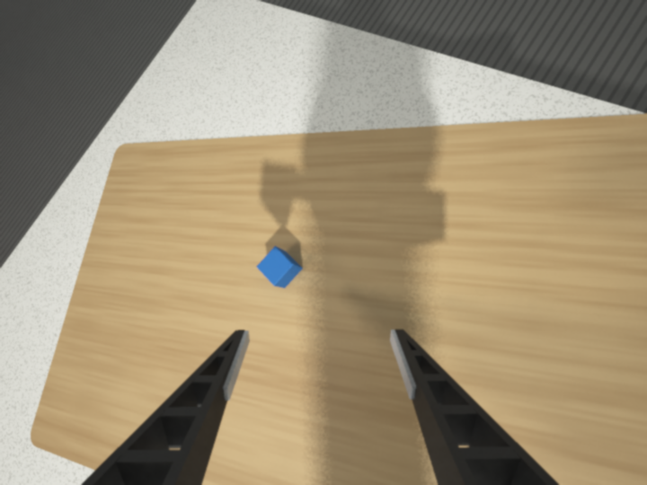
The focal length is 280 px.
Question: the depth at the block at column 279, row 268? I need it in centimeters. Answer in a sentence.
Answer: That's 18.8cm.

Question: How far apart are the surface at column 46, row 46 and the block at column 279, row 268 in real space, point to point? I need it in centimeters. Tell me briefly.
Answer: 230.6cm

Question: What depth does the camera see the surface at column 257, row 199 at? I need it in centimeters. Answer in a sentence.
Answer: It's about 22.8cm away.

Question: Which lies at a shorter distance from the camera: the surface at column 195, row 276 or the surface at column 12, row 230? Tell me briefly.
Answer: Should be the surface at column 195, row 276.

Question: Which is closer: the surface at column 313, row 421, the surface at column 46, row 46? Tell me briefly.
Answer: the surface at column 313, row 421

Question: I need the actual distance from the surface at column 175, row 6 to the surface at column 195, row 276, not the on-screen one. I need it in centimeters. Tell me briefly.
Answer: About 168.8cm.

Question: Can you see whether the surface at column 175, row 6 or the surface at column 243, row 162 is farther from the camera? Answer in a sentence.
Answer: My answer is the surface at column 175, row 6.

